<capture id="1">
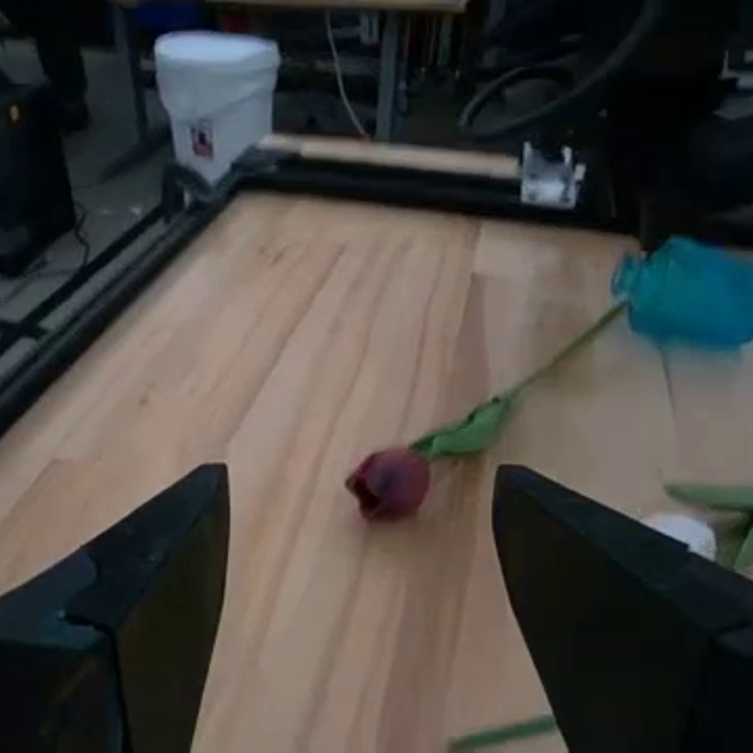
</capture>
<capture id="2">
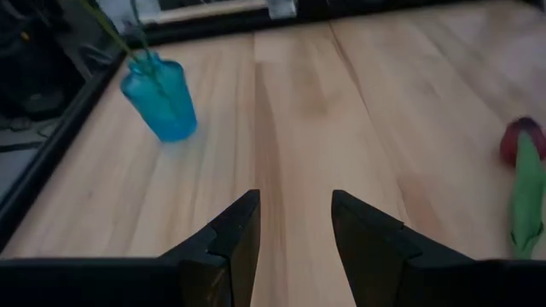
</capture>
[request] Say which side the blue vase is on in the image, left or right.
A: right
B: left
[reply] B
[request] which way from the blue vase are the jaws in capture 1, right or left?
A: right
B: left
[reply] B
